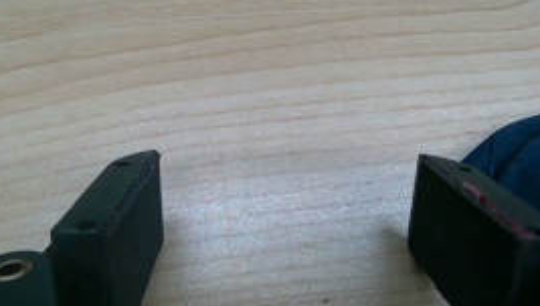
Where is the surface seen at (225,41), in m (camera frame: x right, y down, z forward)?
(-0.014, -0.035, 0.140)

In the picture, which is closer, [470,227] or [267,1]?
[470,227]

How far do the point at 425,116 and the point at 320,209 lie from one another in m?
0.04

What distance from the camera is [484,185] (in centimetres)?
7.9

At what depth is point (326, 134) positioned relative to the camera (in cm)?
12.4

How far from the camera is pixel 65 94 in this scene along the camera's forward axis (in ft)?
0.41

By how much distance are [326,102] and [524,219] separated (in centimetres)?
7.0

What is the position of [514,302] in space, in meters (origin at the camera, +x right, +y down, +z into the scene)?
(0.036, 0.022, 0.066)

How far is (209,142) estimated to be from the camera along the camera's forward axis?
4.72 inches

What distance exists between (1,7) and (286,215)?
11.9 cm

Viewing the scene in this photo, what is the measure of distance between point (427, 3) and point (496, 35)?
25mm

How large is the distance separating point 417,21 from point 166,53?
0.08m

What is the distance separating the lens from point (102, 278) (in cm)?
6.3

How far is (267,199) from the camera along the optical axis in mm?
112

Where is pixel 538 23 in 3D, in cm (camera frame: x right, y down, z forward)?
(8.9, -4.3, 15.1)

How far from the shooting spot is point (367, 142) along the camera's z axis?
0.404 ft

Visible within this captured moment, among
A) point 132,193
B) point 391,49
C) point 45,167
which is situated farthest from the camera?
point 391,49

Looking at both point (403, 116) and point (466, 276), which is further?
point (403, 116)

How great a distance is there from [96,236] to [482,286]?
0.06 metres

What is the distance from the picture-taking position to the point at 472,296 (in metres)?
0.07

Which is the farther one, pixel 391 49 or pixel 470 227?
pixel 391 49

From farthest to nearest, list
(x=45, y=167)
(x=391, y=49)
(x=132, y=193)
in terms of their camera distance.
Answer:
(x=391, y=49) → (x=45, y=167) → (x=132, y=193)

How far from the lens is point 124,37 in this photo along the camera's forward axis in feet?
0.45
